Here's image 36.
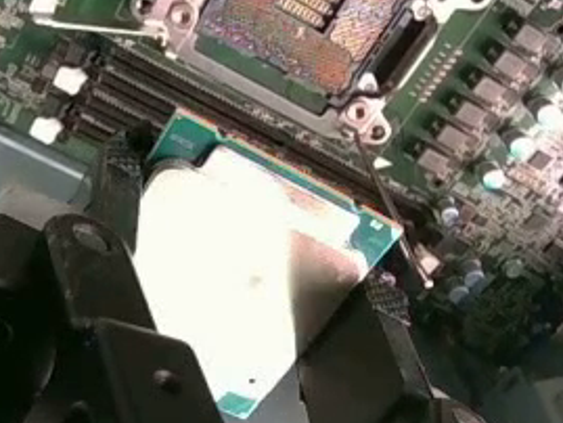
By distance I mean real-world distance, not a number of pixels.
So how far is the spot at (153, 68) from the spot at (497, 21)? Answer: 4.6 in.
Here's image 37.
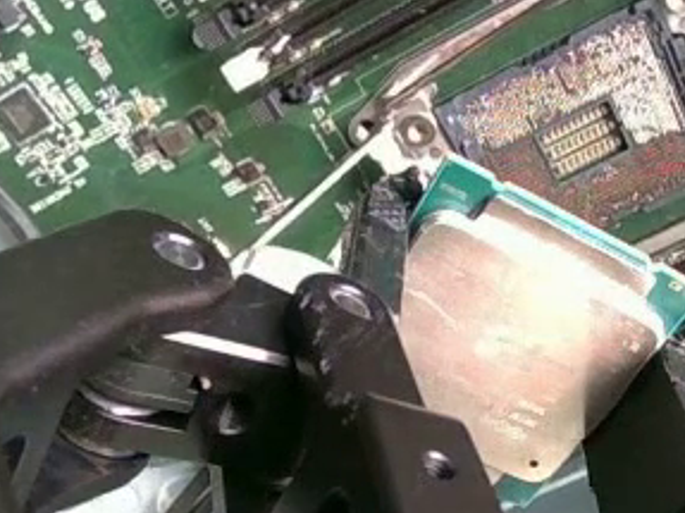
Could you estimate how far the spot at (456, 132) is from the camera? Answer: 9.5 in.
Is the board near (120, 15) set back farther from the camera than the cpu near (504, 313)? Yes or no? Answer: Yes.
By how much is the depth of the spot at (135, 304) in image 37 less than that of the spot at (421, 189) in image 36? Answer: 8.9 in.
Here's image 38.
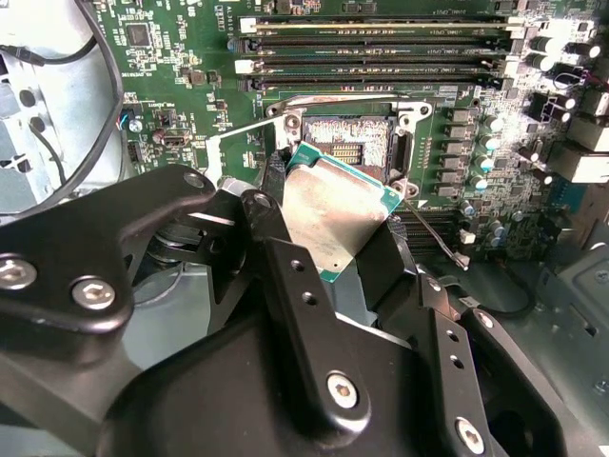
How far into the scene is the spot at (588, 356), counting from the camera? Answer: 8.4 in.
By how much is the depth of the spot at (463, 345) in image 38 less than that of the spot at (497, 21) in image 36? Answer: 7.9 in.
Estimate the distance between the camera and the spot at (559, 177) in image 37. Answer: 9.6 in.
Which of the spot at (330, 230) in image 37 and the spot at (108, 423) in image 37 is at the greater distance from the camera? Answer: The spot at (330, 230) in image 37.
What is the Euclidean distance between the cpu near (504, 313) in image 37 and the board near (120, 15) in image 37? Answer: 5.6 in.
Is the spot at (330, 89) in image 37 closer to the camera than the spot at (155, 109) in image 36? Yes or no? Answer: Yes.
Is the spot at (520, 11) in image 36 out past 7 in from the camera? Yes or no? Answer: Yes.
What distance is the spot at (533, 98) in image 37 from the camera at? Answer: 9.3 in.
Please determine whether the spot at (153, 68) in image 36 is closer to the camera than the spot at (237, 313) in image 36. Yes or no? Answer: No.
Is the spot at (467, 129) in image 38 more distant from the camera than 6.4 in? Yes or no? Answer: Yes.
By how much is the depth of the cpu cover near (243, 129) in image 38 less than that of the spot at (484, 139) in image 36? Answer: 3.1 in.
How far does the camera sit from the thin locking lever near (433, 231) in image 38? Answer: 10.4 in.
